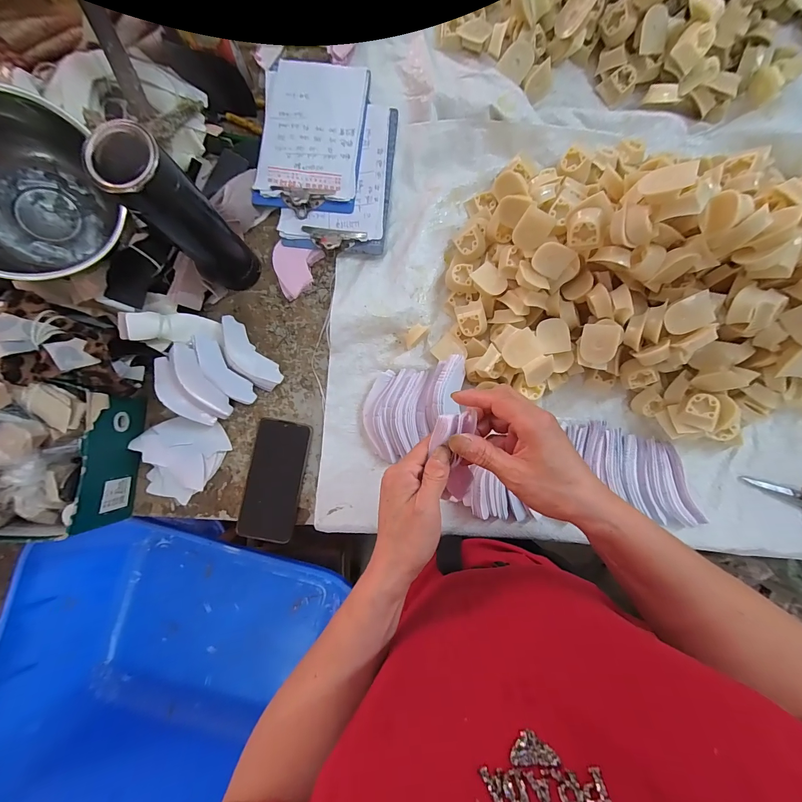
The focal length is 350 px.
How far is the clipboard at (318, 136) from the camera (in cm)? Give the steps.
Edges: (297, 60), (280, 207)
Real size ~ 21.6 cm
Size in pixels = sqrt((297 - 280)**2 + (207 - 60)**2) = 148 px
Distance = focal length * real size / size in pixels = 350 * 21.6 / 148 = 51.1 cm
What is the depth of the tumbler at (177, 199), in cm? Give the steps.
Edges: (94, 130), (251, 287)
Real size ~ 25.4 cm
Size in pixels = sqrt((251 - 94)**2 + (287 - 130)**2) = 222 px
Distance = focal length * real size / size in pixels = 350 * 25.4 / 222 = 40.0 cm
